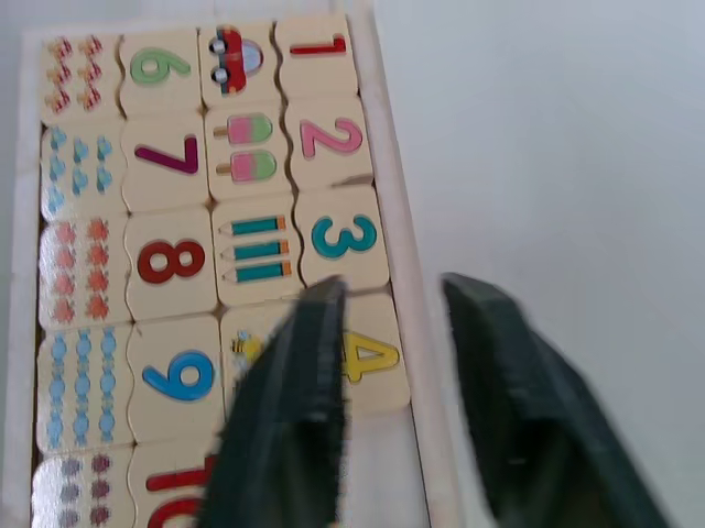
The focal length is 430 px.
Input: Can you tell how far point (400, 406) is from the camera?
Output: around 5 inches
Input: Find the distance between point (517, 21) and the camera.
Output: around 6 inches
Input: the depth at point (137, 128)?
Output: around 6 inches
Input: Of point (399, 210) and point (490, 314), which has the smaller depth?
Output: point (490, 314)
